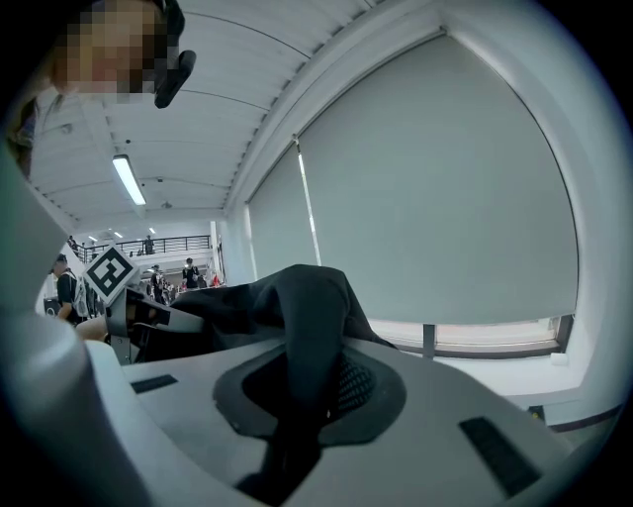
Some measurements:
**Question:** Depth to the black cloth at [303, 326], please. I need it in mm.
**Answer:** 86 mm, roughly.

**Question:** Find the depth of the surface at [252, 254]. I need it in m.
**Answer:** 2.589 m or so.

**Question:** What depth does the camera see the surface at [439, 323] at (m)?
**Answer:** That's 0.640 m.

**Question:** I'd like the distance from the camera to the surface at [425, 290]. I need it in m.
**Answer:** The surface at [425, 290] sits about 0.706 m away.

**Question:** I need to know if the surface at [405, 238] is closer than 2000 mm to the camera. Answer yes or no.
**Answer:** Yes

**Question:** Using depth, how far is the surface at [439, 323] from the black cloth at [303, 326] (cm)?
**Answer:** About 93.9 cm.

